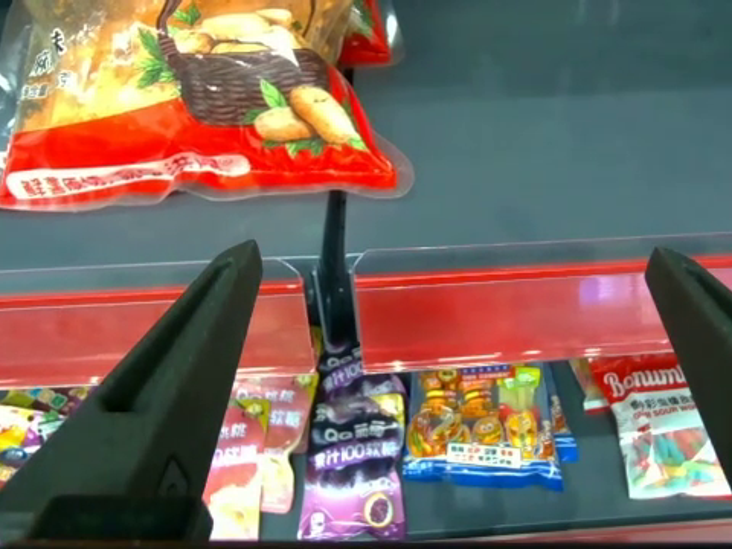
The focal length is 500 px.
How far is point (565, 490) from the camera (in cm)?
53.1
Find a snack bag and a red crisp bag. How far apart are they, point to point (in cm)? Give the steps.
Snack bag: pixel (479, 443), depth ≈ 54.8 cm
Red crisp bag: pixel (168, 96), depth ≈ 21.8 cm
Offset in the image plane ≈ 31.3 cm
Depth offset = 54.8 - 21.8 = 33.0 cm
Straight-line distance = √(offset in the image plane² + depth offset²) = √(31.3² + 33.0²) = 45.5 cm
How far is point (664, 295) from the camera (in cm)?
12.3
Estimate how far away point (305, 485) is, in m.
0.524
